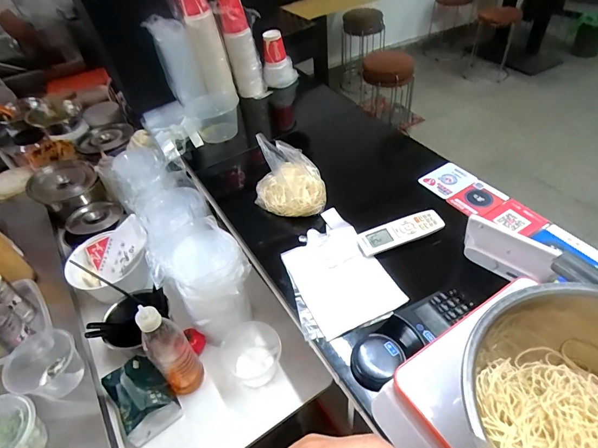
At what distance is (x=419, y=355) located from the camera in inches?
18.12

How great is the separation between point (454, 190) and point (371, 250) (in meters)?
0.26

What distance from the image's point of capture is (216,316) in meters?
0.68

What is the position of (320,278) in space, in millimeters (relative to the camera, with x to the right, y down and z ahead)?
(37, 94, 650)

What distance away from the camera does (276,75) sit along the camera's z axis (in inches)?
46.39

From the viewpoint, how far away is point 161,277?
0.70 metres

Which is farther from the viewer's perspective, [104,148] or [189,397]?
[104,148]

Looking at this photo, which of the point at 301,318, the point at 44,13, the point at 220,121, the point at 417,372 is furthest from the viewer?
the point at 44,13

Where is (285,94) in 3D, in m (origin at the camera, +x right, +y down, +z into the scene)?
(-0.045, -0.432, 1.255)

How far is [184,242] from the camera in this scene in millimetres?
658

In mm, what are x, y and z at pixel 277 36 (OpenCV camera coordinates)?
(-66, -587, 1176)

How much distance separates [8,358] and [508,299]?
774 mm

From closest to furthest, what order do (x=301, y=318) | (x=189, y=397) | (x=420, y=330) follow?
(x=420, y=330)
(x=301, y=318)
(x=189, y=397)

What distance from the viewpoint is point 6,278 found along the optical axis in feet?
2.40

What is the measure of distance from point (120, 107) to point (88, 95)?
0.21 meters

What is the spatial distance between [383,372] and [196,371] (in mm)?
342

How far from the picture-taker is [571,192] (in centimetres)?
192.7

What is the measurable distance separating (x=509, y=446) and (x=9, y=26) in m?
1.74

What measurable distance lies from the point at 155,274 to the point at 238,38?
712mm

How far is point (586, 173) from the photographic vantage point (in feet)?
6.20

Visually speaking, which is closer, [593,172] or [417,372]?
[417,372]

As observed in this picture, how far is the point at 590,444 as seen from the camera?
1.136 feet

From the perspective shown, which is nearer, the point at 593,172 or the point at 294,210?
the point at 294,210
